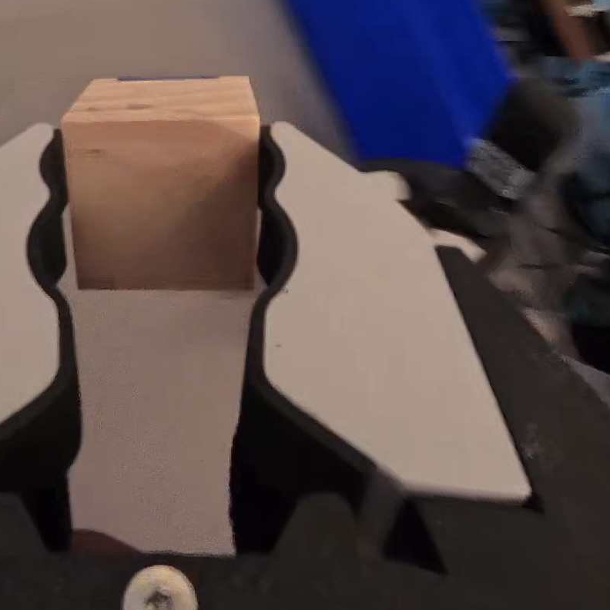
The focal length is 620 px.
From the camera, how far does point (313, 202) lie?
4.05 inches

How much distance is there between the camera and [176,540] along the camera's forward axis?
0.348m

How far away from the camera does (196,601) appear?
0.055 m

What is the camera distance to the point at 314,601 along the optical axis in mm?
57

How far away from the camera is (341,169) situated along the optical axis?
4.36 inches

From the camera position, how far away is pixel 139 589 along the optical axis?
5.5 centimetres
